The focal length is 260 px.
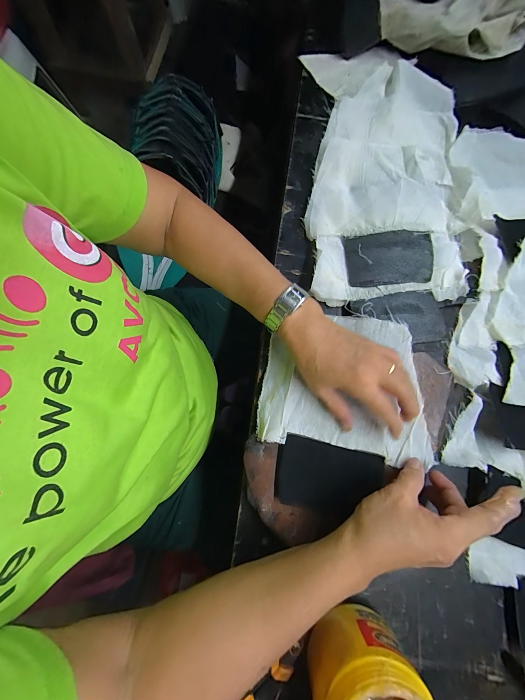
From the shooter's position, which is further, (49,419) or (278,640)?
(278,640)

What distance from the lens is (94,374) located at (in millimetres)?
202

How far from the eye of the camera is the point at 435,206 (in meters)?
0.351

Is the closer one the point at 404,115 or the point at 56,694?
the point at 56,694

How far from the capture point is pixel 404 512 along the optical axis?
0.743 feet

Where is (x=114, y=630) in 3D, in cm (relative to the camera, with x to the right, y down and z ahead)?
(-11.9, 22.6, 21.0)

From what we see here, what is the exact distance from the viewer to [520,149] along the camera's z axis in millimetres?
376

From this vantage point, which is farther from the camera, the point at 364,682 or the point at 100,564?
the point at 100,564

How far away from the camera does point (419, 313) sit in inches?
12.66

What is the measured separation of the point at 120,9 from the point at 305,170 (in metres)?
1.394

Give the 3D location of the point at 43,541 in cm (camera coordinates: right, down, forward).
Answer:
(-13.7, 11.9, 16.3)

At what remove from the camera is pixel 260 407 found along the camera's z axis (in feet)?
0.997

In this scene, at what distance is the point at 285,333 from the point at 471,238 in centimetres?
29.3

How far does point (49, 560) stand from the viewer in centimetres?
17.6

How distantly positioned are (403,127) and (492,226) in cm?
19.6

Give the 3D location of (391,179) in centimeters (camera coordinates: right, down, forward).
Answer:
(17.6, -23.2, 35.5)

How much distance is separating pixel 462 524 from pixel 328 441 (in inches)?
5.04

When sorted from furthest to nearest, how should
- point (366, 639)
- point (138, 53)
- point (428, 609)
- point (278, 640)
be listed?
point (138, 53) → point (428, 609) → point (366, 639) → point (278, 640)

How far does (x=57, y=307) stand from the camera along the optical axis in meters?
0.174

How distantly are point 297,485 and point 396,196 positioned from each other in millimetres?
381

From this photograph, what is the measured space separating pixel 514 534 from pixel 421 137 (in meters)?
0.529

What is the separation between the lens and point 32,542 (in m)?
0.157

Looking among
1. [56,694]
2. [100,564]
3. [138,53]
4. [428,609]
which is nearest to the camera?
[56,694]
